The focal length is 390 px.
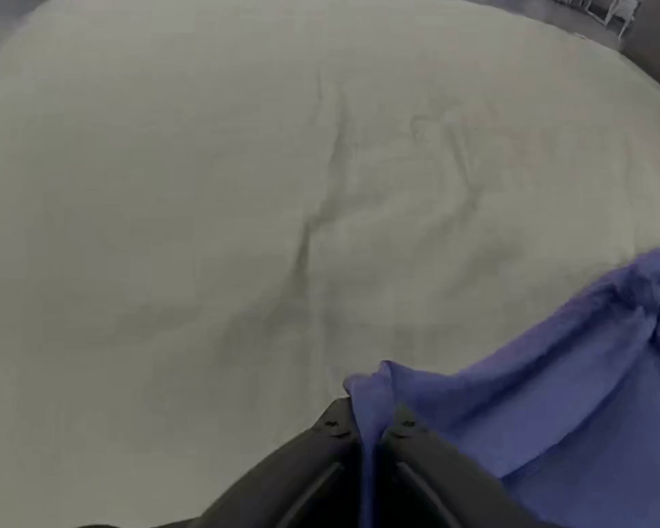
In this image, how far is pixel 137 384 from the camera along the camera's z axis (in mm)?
242

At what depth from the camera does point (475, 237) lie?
0.355m

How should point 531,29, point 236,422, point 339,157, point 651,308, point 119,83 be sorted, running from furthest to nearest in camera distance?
point 531,29 > point 119,83 > point 339,157 > point 651,308 > point 236,422

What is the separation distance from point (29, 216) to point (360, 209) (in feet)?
1.102

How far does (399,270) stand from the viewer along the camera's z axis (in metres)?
0.323

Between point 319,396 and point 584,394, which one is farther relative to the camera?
point 319,396

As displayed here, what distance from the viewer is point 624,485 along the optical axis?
0.513 ft

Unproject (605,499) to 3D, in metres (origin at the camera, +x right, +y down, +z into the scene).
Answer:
(0.146, 0.135, 0.153)

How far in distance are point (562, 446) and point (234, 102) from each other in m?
0.491

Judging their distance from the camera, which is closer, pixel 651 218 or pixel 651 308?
pixel 651 308

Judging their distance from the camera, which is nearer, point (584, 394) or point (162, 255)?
point (584, 394)

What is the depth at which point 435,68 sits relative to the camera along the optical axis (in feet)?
1.971

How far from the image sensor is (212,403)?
24.2 cm

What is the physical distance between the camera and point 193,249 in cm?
31.6

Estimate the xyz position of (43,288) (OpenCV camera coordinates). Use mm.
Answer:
(-243, 25, 275)

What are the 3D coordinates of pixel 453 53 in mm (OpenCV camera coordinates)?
(237, -417, 666)

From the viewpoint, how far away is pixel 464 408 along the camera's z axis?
17.9cm

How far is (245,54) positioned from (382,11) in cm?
43.5

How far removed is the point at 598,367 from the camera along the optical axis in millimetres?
194

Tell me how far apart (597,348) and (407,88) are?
0.456 metres

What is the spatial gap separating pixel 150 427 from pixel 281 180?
0.252 metres

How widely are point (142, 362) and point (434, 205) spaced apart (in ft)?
0.980

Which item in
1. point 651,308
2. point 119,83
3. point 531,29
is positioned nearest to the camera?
point 651,308
